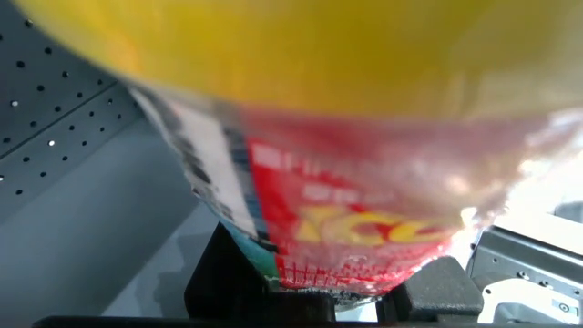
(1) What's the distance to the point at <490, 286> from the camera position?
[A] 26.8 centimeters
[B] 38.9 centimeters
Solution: [B]
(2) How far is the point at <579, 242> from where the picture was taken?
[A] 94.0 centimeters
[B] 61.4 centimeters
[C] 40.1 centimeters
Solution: [C]
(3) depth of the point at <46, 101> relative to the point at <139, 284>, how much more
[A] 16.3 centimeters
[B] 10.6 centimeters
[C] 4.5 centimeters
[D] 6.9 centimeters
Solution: [C]
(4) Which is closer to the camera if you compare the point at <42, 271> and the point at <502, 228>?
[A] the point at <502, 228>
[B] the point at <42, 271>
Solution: [B]
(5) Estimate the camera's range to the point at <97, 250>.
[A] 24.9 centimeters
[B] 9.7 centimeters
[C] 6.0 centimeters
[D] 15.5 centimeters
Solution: [A]
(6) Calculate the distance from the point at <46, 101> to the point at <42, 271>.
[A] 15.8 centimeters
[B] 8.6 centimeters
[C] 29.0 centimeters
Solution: [A]
